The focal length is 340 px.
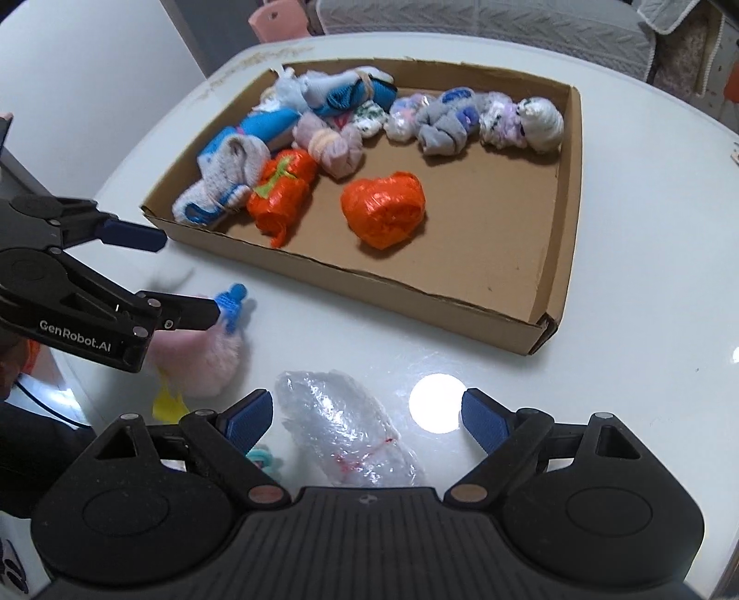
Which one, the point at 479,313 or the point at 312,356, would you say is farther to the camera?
the point at 312,356

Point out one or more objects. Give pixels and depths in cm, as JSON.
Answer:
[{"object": "yellow scrap", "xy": [168, 404], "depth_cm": 18.8}]

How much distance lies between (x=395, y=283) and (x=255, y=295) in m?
0.117

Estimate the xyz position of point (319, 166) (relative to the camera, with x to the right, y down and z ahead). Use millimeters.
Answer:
(-40, -124, 259)

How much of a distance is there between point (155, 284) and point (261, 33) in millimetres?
897

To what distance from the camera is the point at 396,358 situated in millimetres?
198

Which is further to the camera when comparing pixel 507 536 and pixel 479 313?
pixel 479 313

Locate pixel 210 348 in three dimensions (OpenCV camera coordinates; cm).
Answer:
(-9.5, 1.6, 19.5)

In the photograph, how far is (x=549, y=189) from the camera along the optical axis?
8.05 inches

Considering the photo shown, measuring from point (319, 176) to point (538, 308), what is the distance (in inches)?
7.48

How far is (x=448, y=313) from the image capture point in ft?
0.558

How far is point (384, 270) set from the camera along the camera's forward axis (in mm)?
213

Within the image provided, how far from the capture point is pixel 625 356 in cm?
16.2

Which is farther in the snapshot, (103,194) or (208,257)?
(103,194)

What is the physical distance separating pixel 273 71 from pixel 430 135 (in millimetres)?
214

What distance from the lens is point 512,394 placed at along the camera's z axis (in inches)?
6.83

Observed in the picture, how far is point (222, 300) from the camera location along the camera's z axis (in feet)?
0.698

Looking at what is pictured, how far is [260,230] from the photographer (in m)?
0.245
